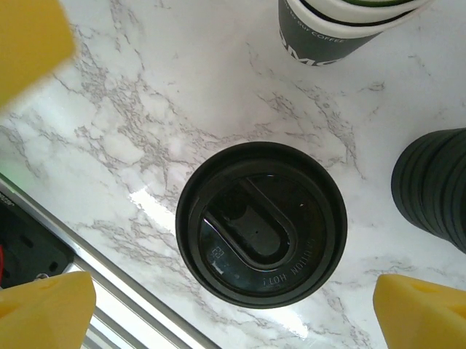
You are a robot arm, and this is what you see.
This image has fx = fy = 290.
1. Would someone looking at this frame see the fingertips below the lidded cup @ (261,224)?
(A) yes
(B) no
(A) yes
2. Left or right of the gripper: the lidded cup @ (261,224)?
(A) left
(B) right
(B) right
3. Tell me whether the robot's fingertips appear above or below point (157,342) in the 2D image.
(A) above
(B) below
(A) above
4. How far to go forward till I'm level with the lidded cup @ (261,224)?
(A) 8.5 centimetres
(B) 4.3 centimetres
(B) 4.3 centimetres
